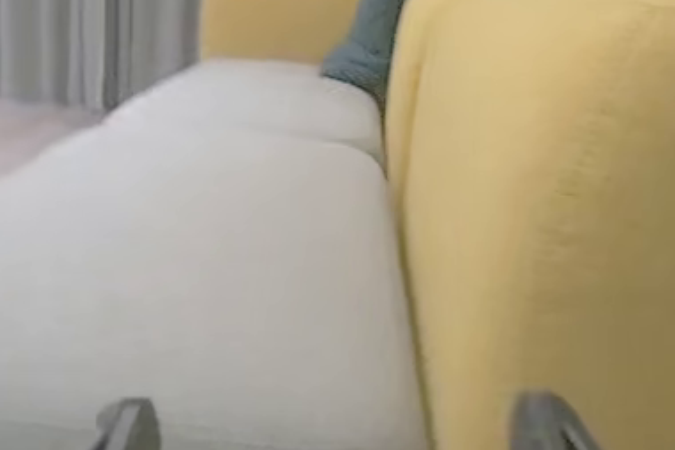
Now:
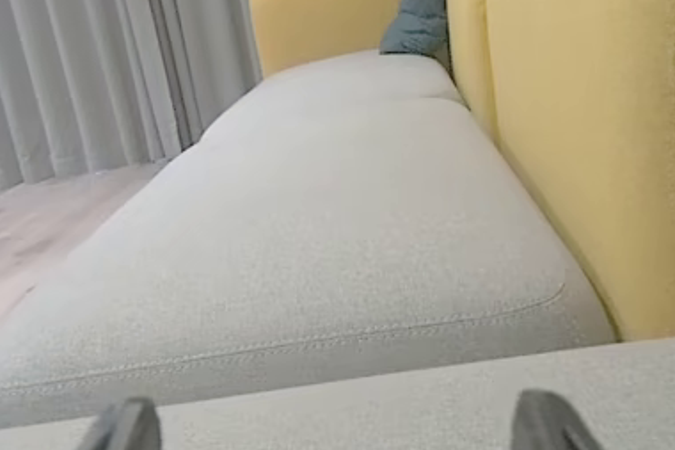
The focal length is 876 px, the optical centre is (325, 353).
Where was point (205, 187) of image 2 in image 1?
[77, 197]
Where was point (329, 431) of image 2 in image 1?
out of view
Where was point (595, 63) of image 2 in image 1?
[476, 219]
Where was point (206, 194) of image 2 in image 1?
[77, 204]
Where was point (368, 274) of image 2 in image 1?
[198, 369]
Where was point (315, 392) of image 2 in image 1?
out of view
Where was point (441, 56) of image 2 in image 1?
[377, 96]
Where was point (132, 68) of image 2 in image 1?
[72, 5]
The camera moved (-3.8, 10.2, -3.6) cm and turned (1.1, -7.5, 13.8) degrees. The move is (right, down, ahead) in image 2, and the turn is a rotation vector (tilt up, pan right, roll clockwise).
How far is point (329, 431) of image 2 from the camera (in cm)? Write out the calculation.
Same point in image 1: out of view, so can't triangulate
Depth ≈ 42.4 cm
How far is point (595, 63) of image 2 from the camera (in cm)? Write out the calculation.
Same point in image 1: (476, 219)
Lens distortion: small
With the camera's turn undone = (476, 219) rotated by (-1.1, 7.5, -13.8) degrees = (560, 185)
Disparity in y = 185 − 63 = 122 px
Pixels from centre = 185 − 353 = -168 px
Depth = (focal length × move down − pixels from centre × move ahead) ÷ disparity = (876 × 10.2 − (-168) × (-3.6)) ÷ 122 = (8935.2 − 604.8) ÷ 122 = 8330.4 ÷ 122 = 68.3 cm
